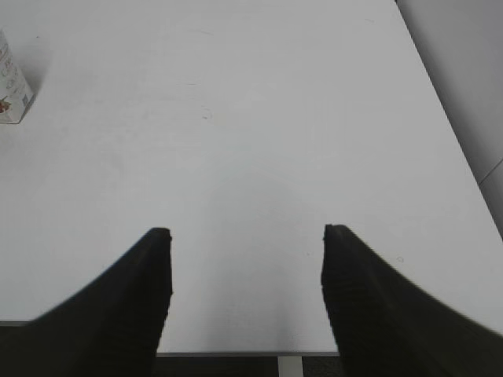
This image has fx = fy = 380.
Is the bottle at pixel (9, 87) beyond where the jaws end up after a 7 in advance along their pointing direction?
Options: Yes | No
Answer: Yes
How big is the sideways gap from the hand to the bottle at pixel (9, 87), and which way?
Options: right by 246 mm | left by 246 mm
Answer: left by 246 mm
